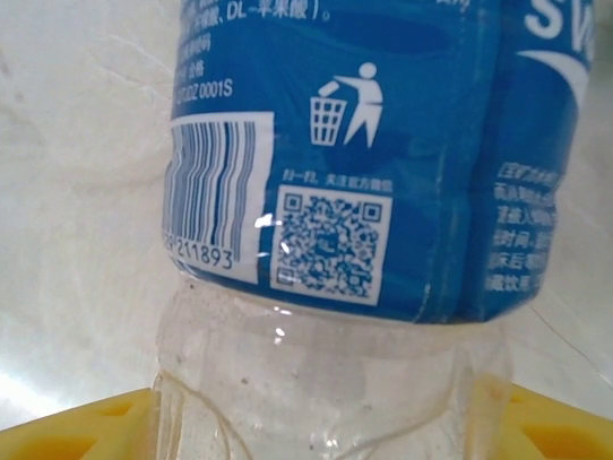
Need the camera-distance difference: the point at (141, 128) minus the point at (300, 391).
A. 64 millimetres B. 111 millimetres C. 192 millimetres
A.

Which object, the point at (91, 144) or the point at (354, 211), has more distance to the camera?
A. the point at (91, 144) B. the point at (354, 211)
A.

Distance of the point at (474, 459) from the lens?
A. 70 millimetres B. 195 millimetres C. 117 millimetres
A.

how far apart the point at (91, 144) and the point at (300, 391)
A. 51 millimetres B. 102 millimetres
B.

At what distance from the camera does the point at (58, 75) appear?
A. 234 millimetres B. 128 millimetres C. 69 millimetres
B.

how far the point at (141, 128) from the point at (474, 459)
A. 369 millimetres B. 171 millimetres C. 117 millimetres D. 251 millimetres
C.

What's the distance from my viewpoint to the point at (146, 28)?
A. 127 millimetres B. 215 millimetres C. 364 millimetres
A.

